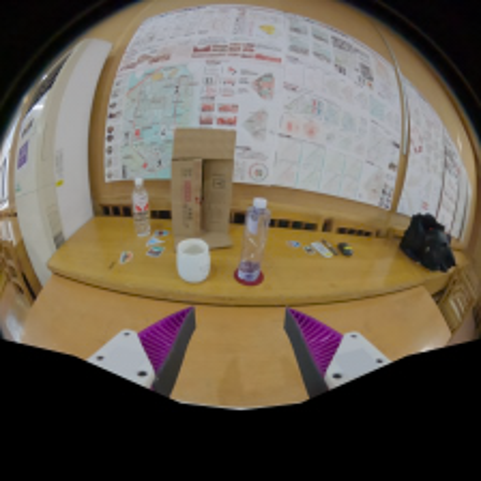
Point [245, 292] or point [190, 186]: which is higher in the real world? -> point [190, 186]
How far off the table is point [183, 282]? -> 0.0 cm
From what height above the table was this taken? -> 36.6 cm
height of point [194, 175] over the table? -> 24.3 cm
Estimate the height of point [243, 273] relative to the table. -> 2.8 cm
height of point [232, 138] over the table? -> 37.9 cm
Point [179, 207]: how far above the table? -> 12.3 cm
